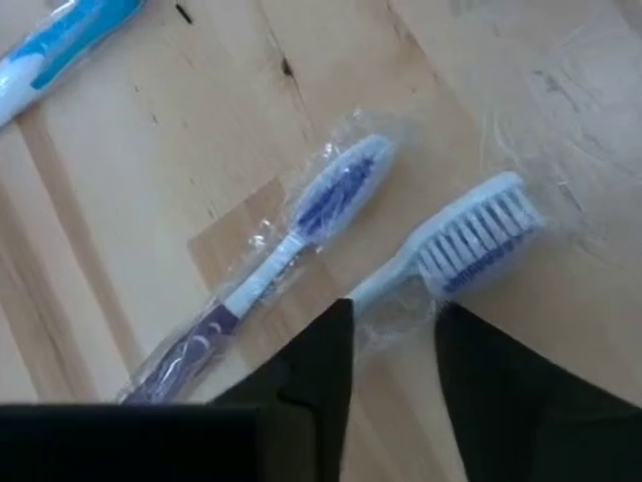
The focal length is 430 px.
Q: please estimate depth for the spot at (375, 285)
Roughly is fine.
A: 11 centimeters
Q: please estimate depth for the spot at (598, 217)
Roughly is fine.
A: 9 centimeters
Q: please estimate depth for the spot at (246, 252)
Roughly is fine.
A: 13 centimeters
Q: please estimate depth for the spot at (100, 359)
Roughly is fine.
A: 15 centimeters
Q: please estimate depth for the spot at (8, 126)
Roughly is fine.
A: 17 centimeters
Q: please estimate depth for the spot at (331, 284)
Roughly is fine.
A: 12 centimeters
